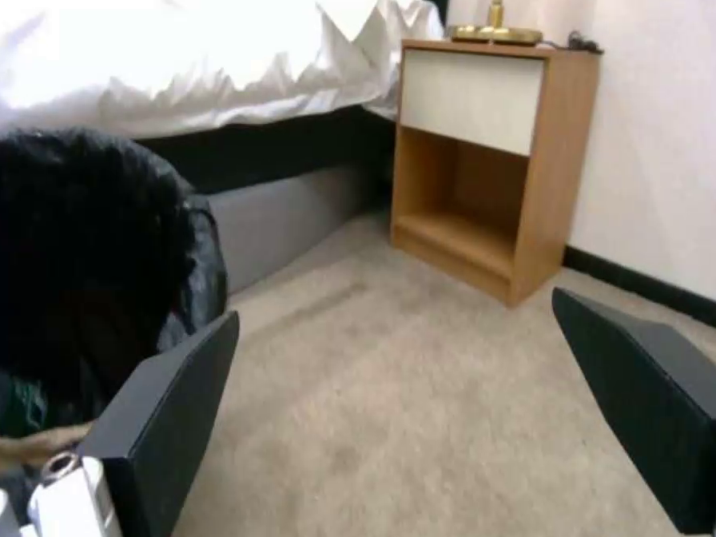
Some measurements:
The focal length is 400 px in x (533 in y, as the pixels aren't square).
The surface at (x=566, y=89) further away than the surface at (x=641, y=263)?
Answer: no
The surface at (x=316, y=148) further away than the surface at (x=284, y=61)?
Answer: yes
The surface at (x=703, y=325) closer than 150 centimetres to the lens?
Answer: yes
